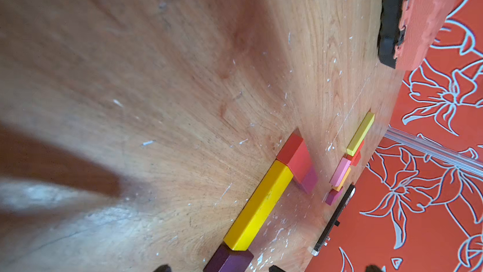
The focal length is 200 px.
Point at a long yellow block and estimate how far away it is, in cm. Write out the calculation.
Pixel: (247, 224)
Opposite edges: (231, 249), (285, 165)
Size in the image = √((285 - 231)² + (249 - 165)²) = 100 px
Actual size ≈ 9.0 cm
Distance from the camera = focal length · actual size / size in the image = 200 · 9.0 / 100 = 18.0 cm
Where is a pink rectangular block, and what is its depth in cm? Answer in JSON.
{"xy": [343, 165], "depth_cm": 41.2}
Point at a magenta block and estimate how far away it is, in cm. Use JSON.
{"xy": [228, 264], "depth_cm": 18.6}
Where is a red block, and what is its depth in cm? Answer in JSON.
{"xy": [293, 156], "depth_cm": 19.1}
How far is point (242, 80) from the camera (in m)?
0.120
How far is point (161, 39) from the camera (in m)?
0.079
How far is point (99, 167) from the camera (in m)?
0.082
